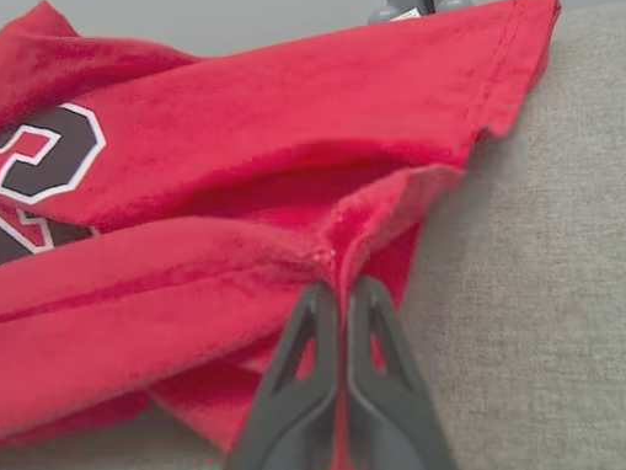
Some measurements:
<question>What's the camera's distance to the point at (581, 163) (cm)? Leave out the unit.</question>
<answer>19.8</answer>
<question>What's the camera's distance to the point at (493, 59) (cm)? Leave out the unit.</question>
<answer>22.3</answer>
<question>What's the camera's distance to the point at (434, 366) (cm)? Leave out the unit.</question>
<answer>15.8</answer>
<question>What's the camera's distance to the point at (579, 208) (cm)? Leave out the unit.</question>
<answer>18.4</answer>
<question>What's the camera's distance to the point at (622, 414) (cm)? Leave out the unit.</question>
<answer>13.5</answer>
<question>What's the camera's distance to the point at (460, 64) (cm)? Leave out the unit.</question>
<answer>22.1</answer>
